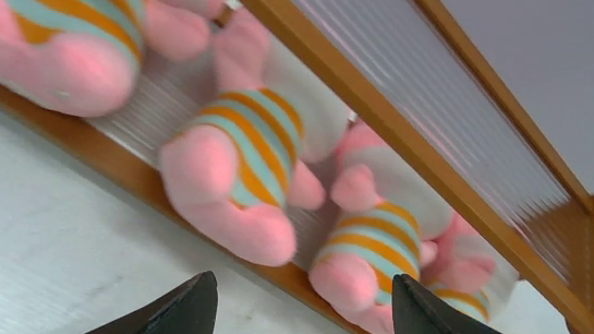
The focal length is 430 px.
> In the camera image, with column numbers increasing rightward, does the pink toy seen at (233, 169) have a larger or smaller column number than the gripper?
smaller
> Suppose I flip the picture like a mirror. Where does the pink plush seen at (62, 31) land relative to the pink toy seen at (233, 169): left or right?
right
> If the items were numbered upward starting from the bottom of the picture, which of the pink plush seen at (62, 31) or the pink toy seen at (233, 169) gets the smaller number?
the pink toy
